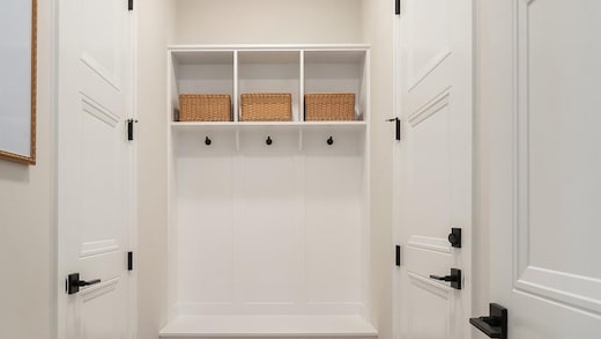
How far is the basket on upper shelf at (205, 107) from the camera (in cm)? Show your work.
Opposite edges: (178, 107), (232, 107)
Physical size ≈ 35.7 cm
Size in the image = 232 - 178 = 54 px
Focal length ≈ 520 px
Distance from the camera = focal length · physical size / size in the image = 520 · 35.7 / 54 = 343.8 cm
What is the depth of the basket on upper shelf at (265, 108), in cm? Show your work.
Opposite edges: (239, 107), (292, 107)
Physical size ≈ 34.9 cm
Size in the image = 292 - 239 = 53 px
Distance from the camera = focal length · physical size / size in the image = 520 · 34.9 / 53 = 342.4 cm
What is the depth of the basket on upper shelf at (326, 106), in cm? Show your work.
Opposite edges: (304, 107), (355, 106)
Physical size ≈ 34.4 cm
Size in the image = √((355 - 304)² + (107 - 106)²) = 51 px
Distance from the camera = focal length · physical size / size in the image = 520 · 34.4 / 51 = 350.7 cm
